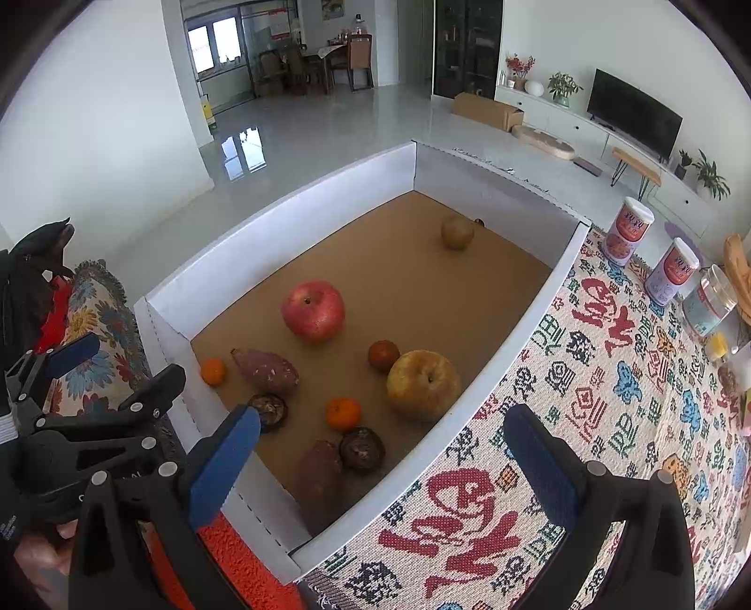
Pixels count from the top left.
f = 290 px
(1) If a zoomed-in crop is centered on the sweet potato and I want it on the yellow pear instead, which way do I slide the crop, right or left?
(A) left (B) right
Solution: B
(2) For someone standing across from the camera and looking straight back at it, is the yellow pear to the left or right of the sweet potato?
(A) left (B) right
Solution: A
